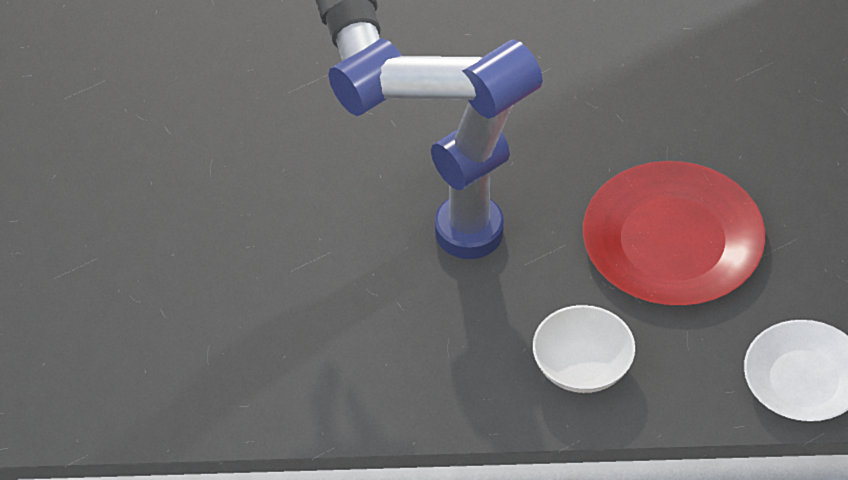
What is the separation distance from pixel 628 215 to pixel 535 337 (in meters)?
0.280

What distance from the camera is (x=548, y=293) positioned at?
3.992 metres

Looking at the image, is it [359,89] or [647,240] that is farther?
[647,240]

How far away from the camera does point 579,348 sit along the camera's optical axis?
3.931 m

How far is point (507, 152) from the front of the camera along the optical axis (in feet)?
12.817

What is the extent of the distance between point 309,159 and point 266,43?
23.0 cm

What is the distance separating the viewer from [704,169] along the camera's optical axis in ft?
13.448

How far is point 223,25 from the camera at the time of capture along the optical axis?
4.294 metres

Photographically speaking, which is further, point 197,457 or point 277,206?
point 277,206

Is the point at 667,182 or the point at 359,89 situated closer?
the point at 359,89

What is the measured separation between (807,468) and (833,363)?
771 millimetres

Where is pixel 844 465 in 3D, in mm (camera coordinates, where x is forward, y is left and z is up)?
(4659, -673, -361)

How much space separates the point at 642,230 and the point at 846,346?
33.7cm

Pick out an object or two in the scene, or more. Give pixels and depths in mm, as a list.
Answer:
- plate (673, 233): 4050 mm

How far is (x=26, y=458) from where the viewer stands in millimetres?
3832

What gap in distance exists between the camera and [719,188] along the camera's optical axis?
4.084 meters

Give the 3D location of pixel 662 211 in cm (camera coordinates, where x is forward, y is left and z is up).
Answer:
(407.3, -33.4, 4.0)

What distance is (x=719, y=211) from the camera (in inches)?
160.21
